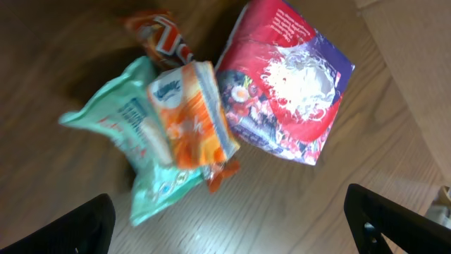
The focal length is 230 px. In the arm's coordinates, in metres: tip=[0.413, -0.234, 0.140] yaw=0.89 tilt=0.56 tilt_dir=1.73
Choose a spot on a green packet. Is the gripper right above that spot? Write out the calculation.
Green packet: at (118, 113)
Going straight down, the gripper lands at: (178, 167)
Error right in the picture ≈ -0.044 m
Error up in the picture ≈ 0.042 m
Picture right, in the arm's axes = (cos(yaw), sin(yaw)) = (cos(0.89), sin(0.89)) = (0.629, 0.777)
Picture up, in the arm's axes = (-sin(yaw), cos(yaw)) = (-0.777, 0.629)
Move = error right × picture right + error up × picture up = -0.044 × (0.629, 0.777) + 0.042 × (-0.777, 0.629) = (-0.060, -0.008) m
Goal = tip + move = (0.413, -0.234) + (-0.060, -0.008) = (0.353, -0.242) m
Length of the move = √((-0.060)² + (-0.008)²) = 0.061 m
Lined up (within 0.02 m)? 0.061 ≥ 0.02, so no
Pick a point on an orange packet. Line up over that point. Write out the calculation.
Orange packet: at (182, 92)
Going straight down, the gripper lands at: (178, 167)
Error right in the picture ≈ -0.001 m
Error up in the picture ≈ 0.057 m
Picture right, in the arm's axes = (cos(yaw), sin(yaw)) = (cos(0.89), sin(0.89)) = (0.629, 0.777)
Picture up, in the arm's axes = (-sin(yaw), cos(yaw)) = (-0.777, 0.629)
Move = error right × picture right + error up × picture up = -0.001 × (0.629, 0.777) + 0.057 × (-0.777, 0.629) = (-0.045, 0.035) m
Goal = tip + move = (0.413, -0.234) + (-0.045, 0.035) = (0.368, -0.199) m
Length of the move = √((-0.045)² + 0.035²) = 0.057 m
Lined up to begin with (within 0.02 m)? 0.057 ≥ 0.02, so no
